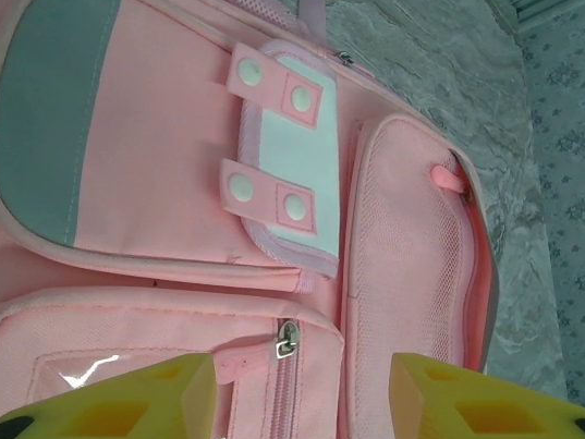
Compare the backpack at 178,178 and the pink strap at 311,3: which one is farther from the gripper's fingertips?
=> pink strap
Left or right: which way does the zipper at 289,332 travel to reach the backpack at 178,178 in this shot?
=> left
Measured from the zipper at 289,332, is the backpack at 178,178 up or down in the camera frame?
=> up
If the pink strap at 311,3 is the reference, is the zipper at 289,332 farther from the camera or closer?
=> closer
